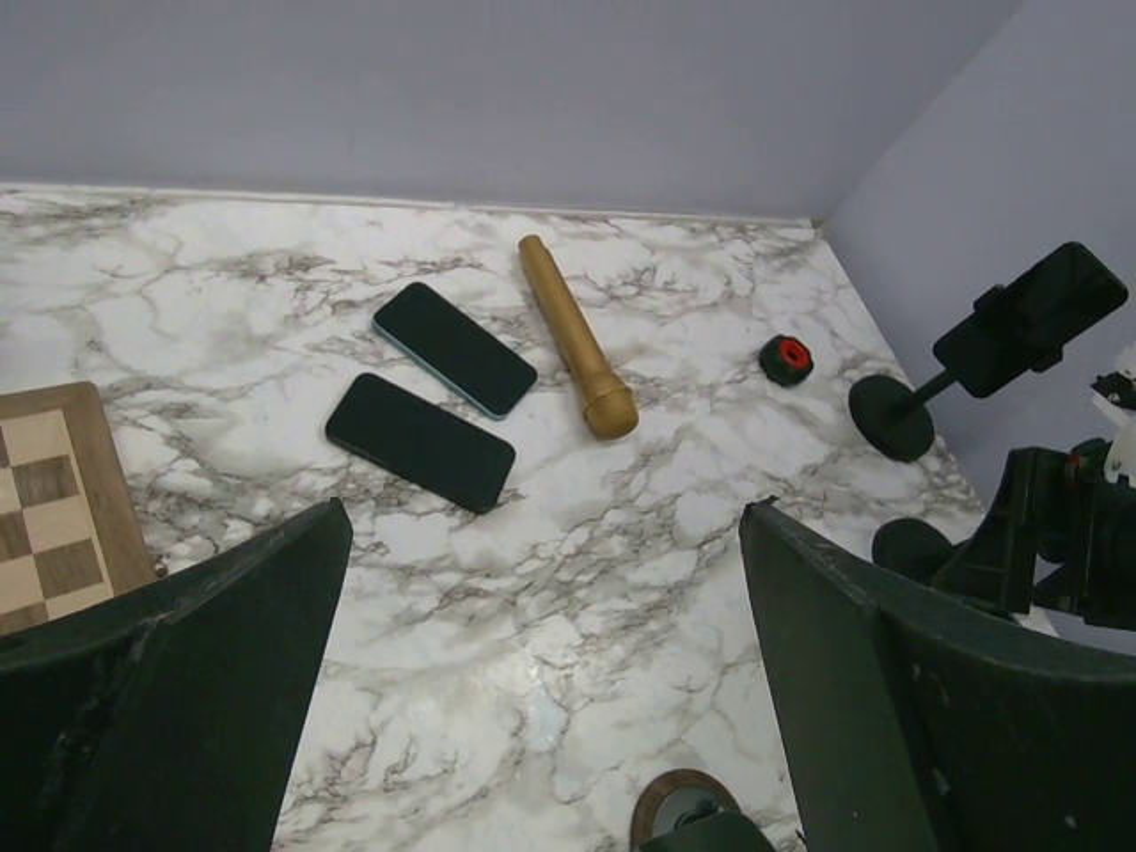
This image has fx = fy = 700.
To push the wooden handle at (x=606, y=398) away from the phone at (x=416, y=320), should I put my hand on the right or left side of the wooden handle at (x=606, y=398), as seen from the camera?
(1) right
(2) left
2

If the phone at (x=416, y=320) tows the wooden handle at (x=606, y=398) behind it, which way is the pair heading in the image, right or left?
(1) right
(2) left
2

